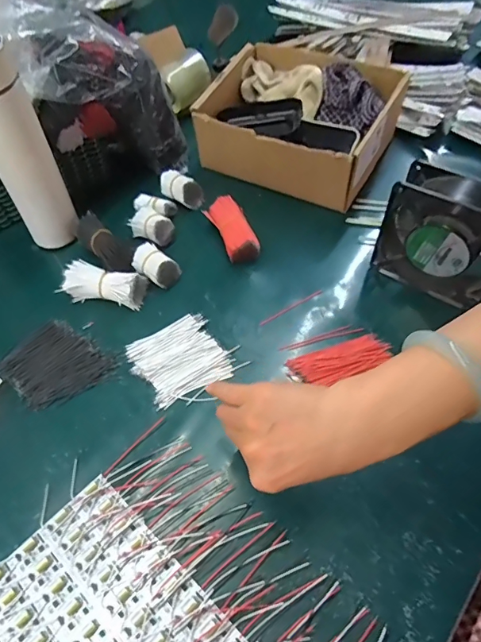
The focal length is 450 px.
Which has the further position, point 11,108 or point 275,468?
point 11,108

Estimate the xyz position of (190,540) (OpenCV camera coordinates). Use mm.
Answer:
(-44, 191, 367)

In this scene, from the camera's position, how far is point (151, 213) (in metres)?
0.568

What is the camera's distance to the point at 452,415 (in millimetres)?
284

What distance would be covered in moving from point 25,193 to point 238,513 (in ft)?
1.368

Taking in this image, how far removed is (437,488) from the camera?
0.394m

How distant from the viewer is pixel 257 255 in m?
0.545

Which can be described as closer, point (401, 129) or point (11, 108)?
point (11, 108)

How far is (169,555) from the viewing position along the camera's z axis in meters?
0.360

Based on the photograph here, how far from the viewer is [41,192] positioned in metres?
0.504

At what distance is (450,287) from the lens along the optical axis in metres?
0.495

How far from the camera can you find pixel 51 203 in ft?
1.691

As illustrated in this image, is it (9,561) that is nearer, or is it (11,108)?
(9,561)

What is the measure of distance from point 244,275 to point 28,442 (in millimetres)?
299

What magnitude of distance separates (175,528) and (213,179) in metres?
0.452

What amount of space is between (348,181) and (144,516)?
16.76 inches

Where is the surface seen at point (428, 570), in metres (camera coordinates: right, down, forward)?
(0.149, 0.200, 0.355)

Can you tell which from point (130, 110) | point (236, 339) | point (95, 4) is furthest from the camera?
point (95, 4)

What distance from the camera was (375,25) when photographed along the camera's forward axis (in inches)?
29.13

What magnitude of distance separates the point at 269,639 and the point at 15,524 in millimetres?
241

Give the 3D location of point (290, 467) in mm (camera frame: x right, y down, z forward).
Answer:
(33, 101, 303)

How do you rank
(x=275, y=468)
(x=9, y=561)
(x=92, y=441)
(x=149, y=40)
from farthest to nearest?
(x=149, y=40) → (x=92, y=441) → (x=9, y=561) → (x=275, y=468)

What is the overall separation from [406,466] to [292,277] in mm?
242
